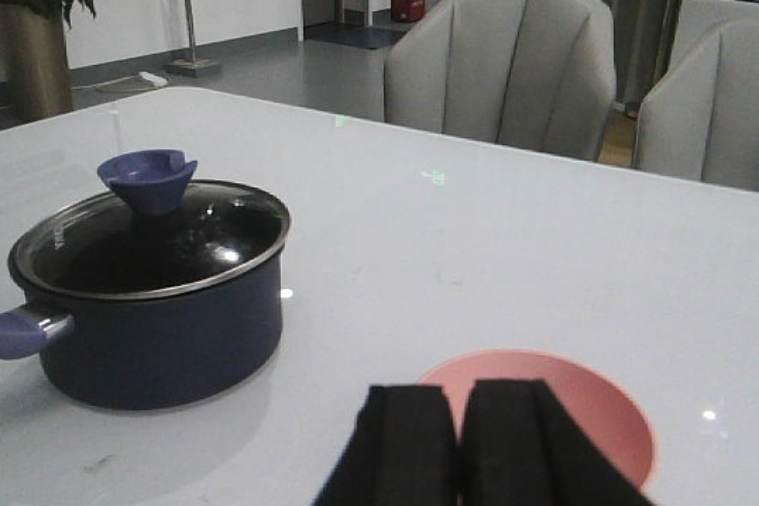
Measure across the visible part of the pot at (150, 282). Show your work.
Physical size ≈ 16.8 cm
Opposite edges: (118, 407), (178, 152)
Size in pixels = √((178 - 118)² + (407 - 152)²) = 262 px
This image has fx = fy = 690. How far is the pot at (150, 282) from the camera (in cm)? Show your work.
Distance = focal length · physical size / size in pixels = 690 · 16.8 / 262 = 44.2 cm
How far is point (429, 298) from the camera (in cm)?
59.1
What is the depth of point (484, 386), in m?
0.110
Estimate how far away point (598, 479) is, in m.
0.085
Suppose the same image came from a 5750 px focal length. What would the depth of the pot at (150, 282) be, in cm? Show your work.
Distance = focal length · physical size / size in pixels = 5750 · 16.8 / 262 = 368.7 cm
